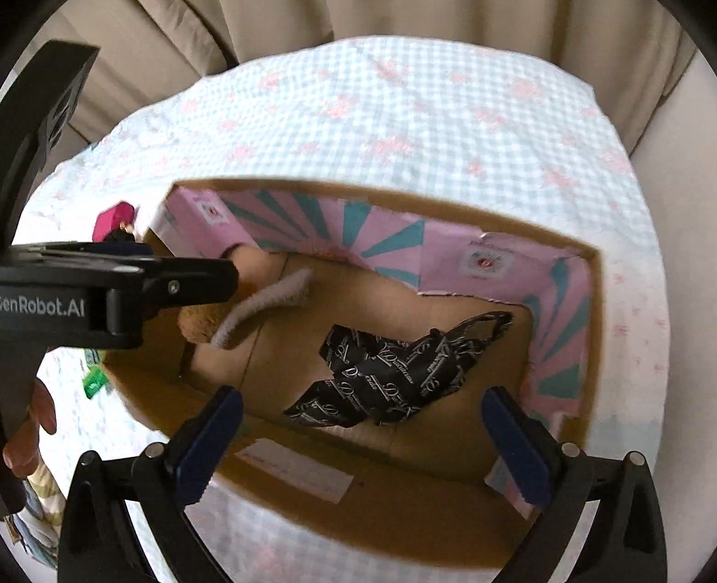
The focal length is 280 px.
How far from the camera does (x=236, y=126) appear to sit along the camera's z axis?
0.357 meters

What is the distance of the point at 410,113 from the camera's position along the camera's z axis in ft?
0.944

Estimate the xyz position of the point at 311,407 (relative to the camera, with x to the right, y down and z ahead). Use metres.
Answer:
(-0.029, 0.071, 0.161)

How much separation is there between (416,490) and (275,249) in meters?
0.216

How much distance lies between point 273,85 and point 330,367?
0.447 metres

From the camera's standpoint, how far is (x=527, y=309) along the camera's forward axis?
182 millimetres

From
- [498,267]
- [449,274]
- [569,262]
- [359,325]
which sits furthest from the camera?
[359,325]

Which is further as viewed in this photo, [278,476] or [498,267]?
[498,267]

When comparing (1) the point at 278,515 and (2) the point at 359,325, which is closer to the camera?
(1) the point at 278,515

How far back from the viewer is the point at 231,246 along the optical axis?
0.857 ft

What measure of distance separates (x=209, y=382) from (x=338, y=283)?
0.150 m

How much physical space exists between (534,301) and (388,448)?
0.146 metres

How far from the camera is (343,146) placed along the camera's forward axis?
289 millimetres

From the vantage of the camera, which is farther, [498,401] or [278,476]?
[278,476]

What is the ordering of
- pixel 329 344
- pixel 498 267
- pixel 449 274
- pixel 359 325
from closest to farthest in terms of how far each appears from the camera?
pixel 498 267 → pixel 449 274 → pixel 329 344 → pixel 359 325

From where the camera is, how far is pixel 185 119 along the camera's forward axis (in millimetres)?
411

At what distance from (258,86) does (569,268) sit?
0.504m

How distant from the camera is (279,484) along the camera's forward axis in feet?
0.367

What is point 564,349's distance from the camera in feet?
0.389

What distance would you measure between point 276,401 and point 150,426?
10.5cm

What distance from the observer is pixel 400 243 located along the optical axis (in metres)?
0.163

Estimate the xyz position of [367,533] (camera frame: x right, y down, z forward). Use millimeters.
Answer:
(4, 105, 89)

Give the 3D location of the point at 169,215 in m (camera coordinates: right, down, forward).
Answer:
(-0.159, -0.067, 0.193)
